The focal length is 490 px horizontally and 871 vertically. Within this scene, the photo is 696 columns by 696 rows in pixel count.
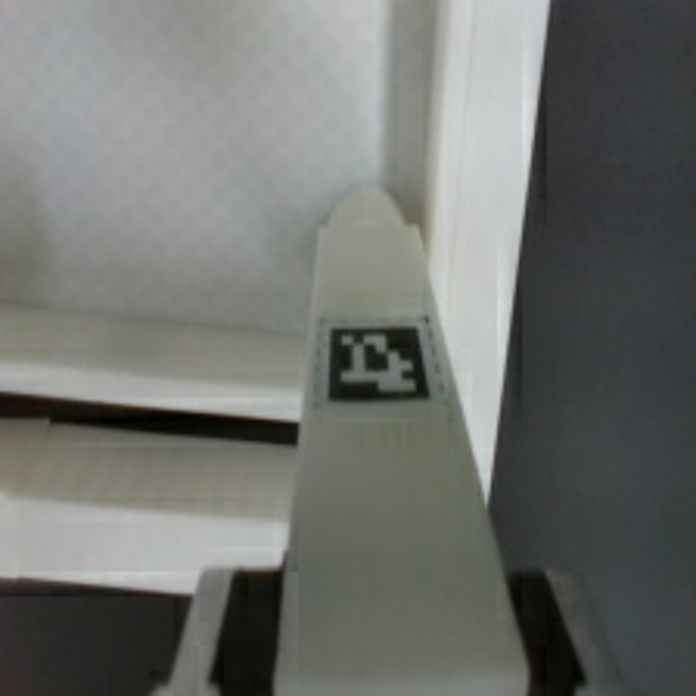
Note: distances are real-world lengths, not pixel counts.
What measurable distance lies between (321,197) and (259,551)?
77mm

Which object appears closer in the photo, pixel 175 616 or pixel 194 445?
pixel 194 445

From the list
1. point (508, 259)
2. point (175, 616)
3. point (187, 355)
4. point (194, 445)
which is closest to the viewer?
point (508, 259)

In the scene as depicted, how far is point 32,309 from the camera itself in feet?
0.62

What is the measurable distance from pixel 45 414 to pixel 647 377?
0.802 feet

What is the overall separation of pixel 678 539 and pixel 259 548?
0.18 m

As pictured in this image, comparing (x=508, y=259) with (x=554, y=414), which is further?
(x=554, y=414)

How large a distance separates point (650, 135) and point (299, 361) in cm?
13.5

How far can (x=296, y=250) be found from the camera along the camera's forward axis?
0.18 meters

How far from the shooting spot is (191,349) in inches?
7.14

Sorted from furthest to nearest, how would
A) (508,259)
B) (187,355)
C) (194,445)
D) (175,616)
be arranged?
(175,616) → (194,445) → (187,355) → (508,259)

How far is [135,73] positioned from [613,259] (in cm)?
17.9

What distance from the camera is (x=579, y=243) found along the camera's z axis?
0.610 feet

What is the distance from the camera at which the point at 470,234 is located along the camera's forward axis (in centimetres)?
15.6

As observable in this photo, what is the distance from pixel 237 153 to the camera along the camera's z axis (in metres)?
0.18

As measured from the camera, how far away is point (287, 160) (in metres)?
0.18

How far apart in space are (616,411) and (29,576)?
0.760 feet

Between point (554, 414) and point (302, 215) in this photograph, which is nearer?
point (302, 215)

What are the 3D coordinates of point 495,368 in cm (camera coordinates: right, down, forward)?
(4.8, 0.5, 16.6)

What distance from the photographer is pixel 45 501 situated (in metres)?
0.18

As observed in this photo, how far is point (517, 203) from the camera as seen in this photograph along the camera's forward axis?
0.502 feet

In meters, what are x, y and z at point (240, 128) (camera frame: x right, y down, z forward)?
(-0.040, -0.043, 0.175)

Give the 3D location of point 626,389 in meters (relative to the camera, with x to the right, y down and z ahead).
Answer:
(0.111, 0.011, 0.200)
